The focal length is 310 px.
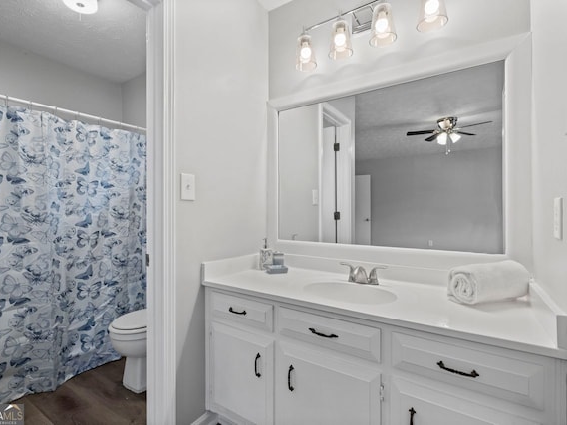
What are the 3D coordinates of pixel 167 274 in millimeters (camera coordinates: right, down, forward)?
(-531, 283, 1405)

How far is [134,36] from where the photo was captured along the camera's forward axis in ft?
7.80

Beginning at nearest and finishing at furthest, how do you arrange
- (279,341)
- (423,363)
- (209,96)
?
(423,363) < (279,341) < (209,96)

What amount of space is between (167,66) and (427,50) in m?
1.25

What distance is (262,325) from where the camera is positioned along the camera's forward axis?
53.5 inches

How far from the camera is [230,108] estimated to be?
1.77 meters

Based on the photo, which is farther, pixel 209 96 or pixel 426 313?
pixel 209 96

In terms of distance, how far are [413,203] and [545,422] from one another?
37.7 inches

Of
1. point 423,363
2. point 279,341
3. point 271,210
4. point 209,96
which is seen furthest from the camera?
point 271,210

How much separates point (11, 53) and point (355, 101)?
8.95 ft

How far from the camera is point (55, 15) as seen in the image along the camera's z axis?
2.10 meters

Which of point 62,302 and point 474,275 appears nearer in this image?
point 474,275

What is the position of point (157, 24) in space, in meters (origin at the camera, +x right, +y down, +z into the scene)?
(-0.58, -0.86, 1.40)

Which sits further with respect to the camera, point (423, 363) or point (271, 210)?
point (271, 210)

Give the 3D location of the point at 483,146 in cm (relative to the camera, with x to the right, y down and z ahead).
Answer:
(91, -30, 141)

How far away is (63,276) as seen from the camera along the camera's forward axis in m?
2.16

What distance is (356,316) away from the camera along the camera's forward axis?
3.63 feet

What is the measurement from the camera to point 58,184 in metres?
2.12

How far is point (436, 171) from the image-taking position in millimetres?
1503

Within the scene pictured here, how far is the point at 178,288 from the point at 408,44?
65.2 inches

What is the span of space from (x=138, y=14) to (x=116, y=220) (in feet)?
4.97

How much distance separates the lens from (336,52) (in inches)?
66.3

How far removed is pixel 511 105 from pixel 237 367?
5.51 ft
